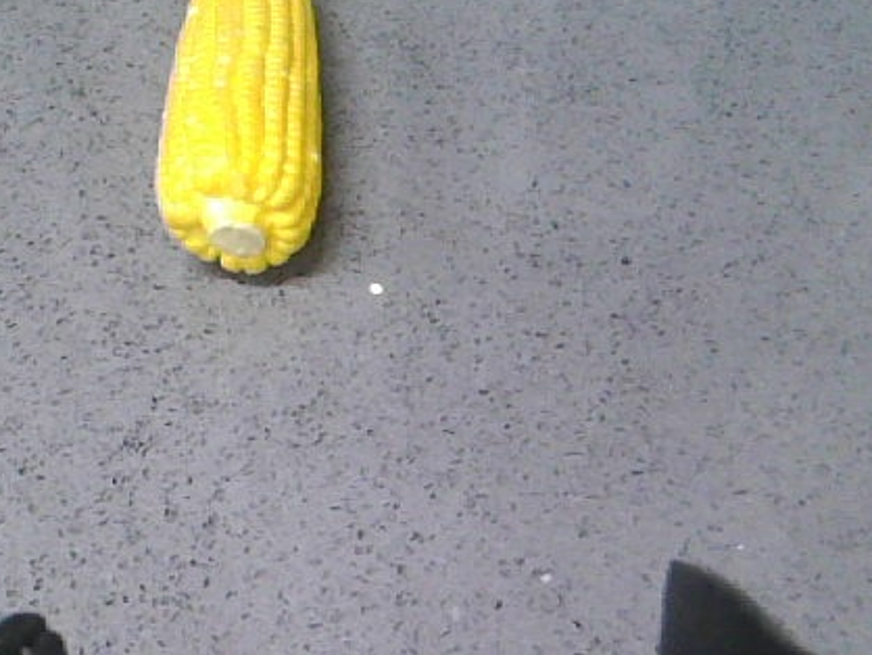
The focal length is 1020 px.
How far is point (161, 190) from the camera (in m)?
0.312
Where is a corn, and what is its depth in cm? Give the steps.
Location: (238, 151)
Opposite edges: (167, 98), (318, 98)
Apparent size = 318 - 167 = 151 px
Physical size ≈ 4.9 cm
Distance = focal length · physical size / apparent size = 1020 · 4.9 / 151 = 33.1 cm
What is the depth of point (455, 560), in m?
0.275
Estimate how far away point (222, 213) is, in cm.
30.5
